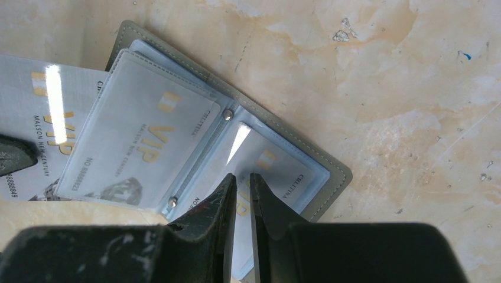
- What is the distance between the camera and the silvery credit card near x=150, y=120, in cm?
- It's roughly 13.3 centimeters from the lens.
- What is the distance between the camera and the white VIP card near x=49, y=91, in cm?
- It's roughly 11.1 centimeters from the lens.
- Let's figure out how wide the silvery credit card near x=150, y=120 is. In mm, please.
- Roughly 58 millimeters.
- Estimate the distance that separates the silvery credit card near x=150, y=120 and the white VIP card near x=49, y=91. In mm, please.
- ~44 millimeters
